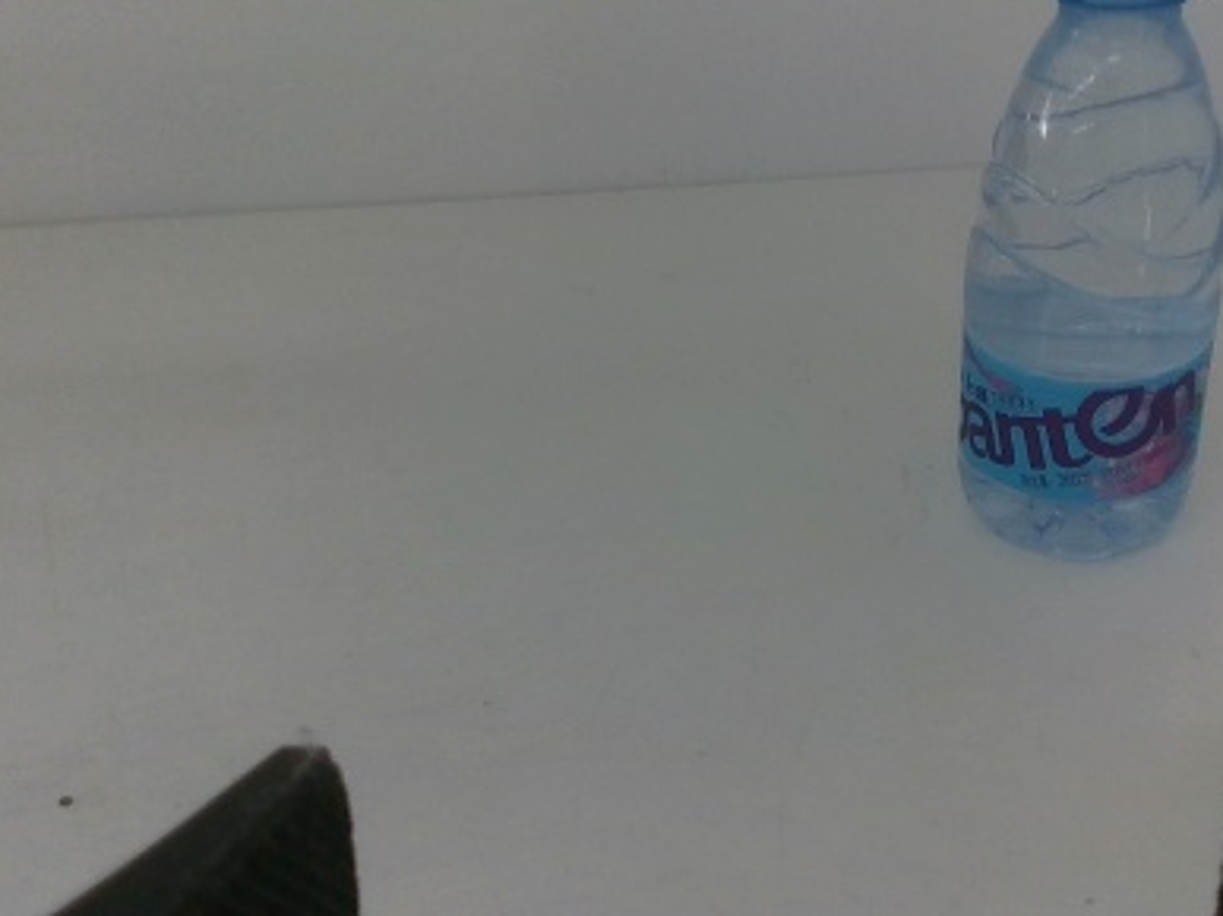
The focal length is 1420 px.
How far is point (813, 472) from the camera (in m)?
0.449
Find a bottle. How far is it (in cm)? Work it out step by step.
Position in the image: (1095, 270)
Endpoints: (977, 221), (1220, 244)
Size in the image = √((1220 - 977)² + (244 - 221)²) = 244 px
Physical size ≈ 6.1 cm
Depth = focal length × physical size / size in the image = 1420 × 6.1 / 244 = 35.5 cm
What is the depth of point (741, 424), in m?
0.474
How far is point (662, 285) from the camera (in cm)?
56.0
